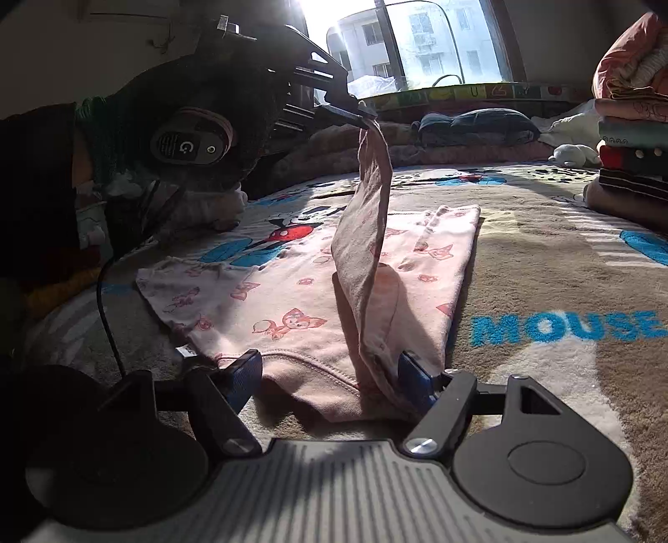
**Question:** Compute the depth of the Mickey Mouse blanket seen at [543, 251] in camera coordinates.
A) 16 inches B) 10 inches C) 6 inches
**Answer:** B

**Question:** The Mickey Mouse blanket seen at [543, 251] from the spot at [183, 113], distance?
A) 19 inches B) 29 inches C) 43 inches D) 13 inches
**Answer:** D

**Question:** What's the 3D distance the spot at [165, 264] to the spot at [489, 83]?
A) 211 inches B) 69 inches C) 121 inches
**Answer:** B

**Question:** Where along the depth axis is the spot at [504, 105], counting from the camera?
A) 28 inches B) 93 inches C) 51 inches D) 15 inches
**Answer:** C

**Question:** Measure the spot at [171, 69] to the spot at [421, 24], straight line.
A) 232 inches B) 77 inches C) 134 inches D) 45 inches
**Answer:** B

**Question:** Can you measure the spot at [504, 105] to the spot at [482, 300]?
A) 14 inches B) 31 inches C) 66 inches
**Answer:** C

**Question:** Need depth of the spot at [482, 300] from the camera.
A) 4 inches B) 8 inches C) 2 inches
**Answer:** B

